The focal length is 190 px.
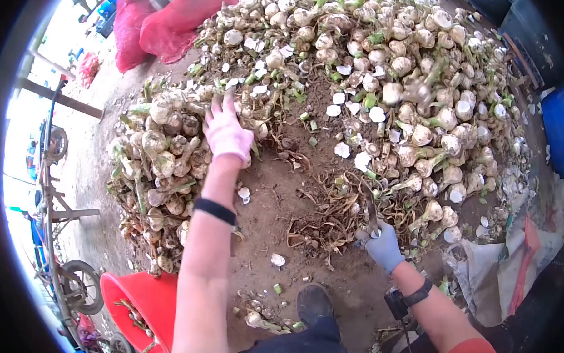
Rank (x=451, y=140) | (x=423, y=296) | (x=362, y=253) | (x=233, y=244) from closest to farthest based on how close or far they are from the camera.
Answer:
(x=423, y=296) → (x=451, y=140) → (x=362, y=253) → (x=233, y=244)

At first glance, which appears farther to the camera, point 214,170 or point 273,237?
point 273,237

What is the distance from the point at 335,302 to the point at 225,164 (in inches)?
17.54

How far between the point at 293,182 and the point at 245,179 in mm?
126

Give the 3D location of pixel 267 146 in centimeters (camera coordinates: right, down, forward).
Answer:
(-3.8, -7.9, 50.2)

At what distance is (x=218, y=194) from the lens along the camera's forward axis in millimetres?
288

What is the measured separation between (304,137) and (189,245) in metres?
0.37

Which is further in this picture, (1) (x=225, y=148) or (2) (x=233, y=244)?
(2) (x=233, y=244)

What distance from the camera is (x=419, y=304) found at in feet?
0.74

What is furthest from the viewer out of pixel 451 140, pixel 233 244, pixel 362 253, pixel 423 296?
pixel 233 244

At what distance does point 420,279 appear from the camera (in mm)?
253

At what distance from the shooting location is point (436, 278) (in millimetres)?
366

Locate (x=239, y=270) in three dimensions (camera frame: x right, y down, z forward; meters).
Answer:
(-0.121, 0.263, 0.485)

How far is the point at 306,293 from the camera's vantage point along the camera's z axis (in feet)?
1.35

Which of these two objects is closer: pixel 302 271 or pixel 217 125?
pixel 217 125

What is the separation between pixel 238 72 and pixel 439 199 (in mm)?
715

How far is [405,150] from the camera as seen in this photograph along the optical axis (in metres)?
0.37

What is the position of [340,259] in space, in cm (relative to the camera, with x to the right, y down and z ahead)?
(14.5, 21.0, 43.4)

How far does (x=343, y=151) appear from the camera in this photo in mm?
452

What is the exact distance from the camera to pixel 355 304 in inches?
16.10

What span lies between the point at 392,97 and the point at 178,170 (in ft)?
1.72

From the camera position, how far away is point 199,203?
0.28 metres

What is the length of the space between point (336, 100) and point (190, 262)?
0.48m
